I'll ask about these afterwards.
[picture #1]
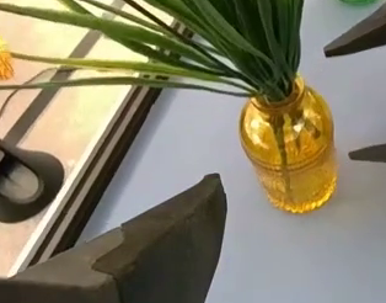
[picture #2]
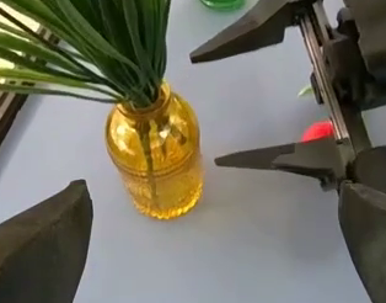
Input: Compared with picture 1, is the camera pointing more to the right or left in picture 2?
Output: Right
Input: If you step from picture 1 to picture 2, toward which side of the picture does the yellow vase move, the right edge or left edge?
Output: Left edge
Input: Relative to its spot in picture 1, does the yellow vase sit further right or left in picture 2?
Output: Left
